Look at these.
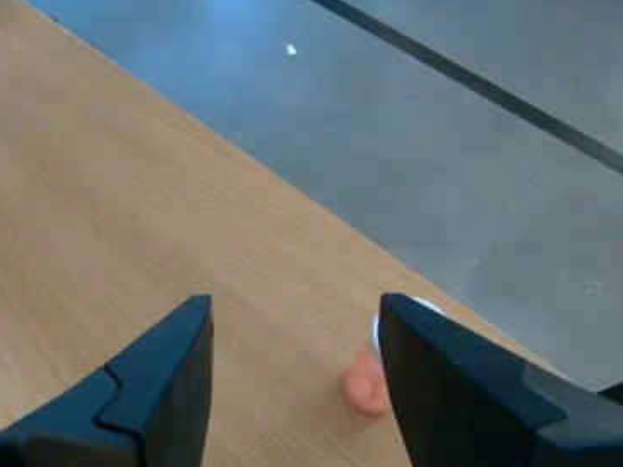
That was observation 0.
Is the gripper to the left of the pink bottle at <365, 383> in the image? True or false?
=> true
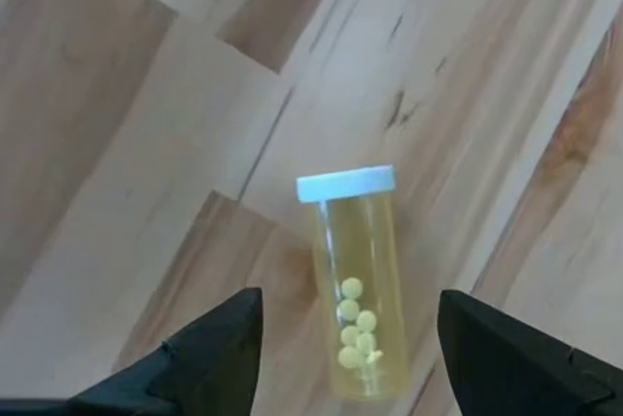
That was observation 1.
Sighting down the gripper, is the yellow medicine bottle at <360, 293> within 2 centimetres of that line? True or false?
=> true
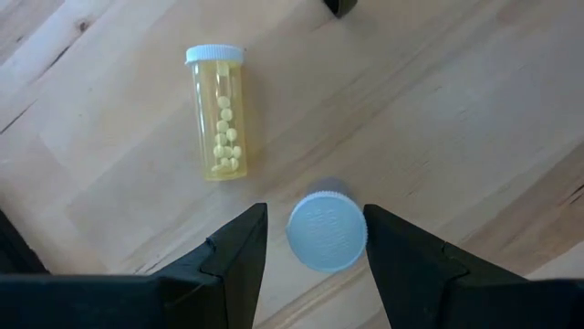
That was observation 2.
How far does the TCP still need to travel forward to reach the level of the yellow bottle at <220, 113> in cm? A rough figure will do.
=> ~6 centimetres
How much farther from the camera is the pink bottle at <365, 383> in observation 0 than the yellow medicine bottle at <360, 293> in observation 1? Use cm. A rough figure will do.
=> 9 centimetres
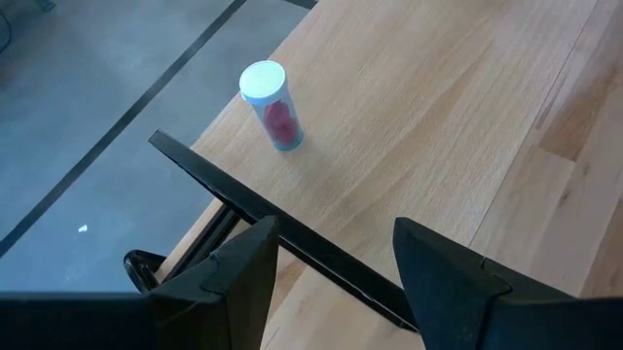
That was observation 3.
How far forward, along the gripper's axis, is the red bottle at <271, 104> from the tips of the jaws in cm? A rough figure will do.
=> ~8 centimetres
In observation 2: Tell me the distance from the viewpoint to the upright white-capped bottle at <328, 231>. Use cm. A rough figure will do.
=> ~10 centimetres
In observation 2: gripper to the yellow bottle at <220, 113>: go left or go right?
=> left
